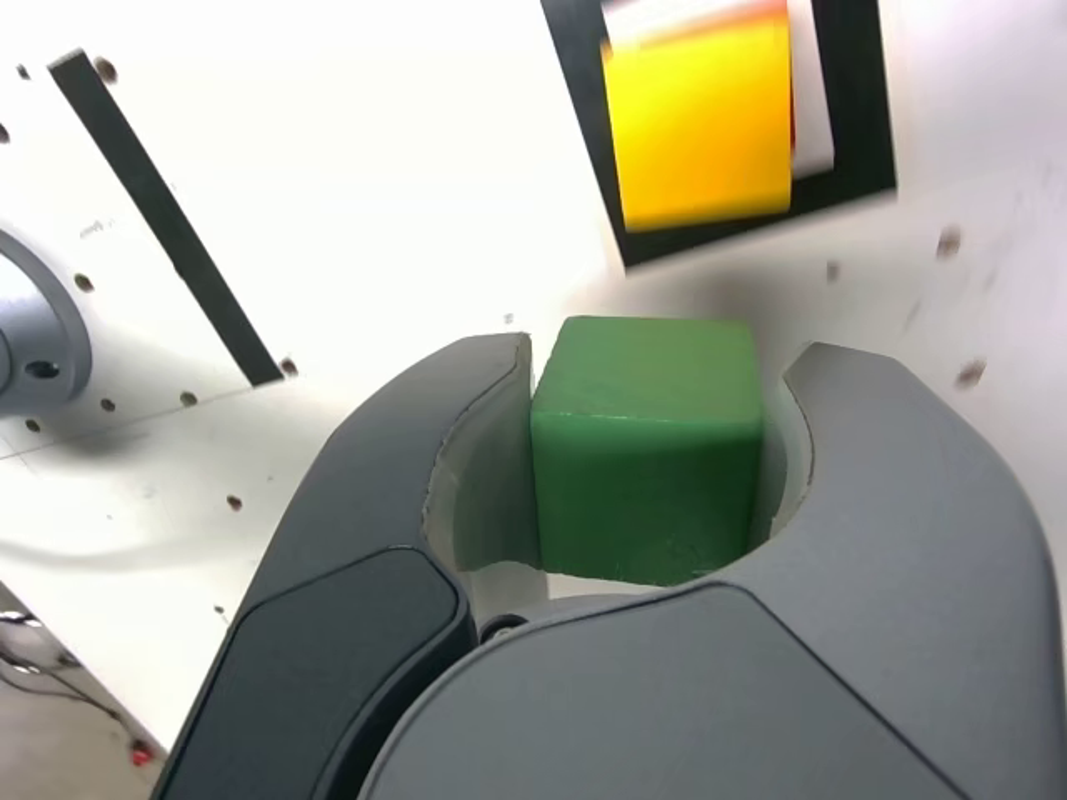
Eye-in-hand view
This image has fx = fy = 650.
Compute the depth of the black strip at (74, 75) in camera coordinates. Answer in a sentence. Measured from the camera, the black strip at (74, 75) is 254 mm away.
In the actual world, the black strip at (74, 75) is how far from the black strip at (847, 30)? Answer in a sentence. The actual distance between the black strip at (74, 75) and the black strip at (847, 30) is close to 284 mm.
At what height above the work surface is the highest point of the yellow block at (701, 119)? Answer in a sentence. The top of the yellow block at (701, 119) is 79 mm above the work surface.
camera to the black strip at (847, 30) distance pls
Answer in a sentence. The black strip at (847, 30) sits 202 mm from the camera.
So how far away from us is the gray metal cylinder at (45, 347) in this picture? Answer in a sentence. From where the picture was taken, the gray metal cylinder at (45, 347) is about 308 mm away.
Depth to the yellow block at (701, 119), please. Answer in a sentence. The range from the camera to the yellow block at (701, 119) is 152 mm.
